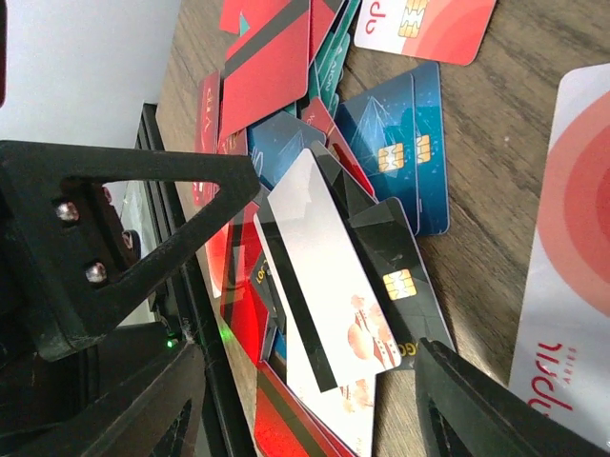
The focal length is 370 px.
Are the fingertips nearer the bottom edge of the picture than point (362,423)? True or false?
False.

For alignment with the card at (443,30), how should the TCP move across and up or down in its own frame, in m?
Go 0.039 metres to the right and 0.078 metres up.

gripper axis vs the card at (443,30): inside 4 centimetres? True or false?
False

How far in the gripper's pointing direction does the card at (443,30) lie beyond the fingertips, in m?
Still 0.053 metres.

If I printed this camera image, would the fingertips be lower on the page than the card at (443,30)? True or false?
True.

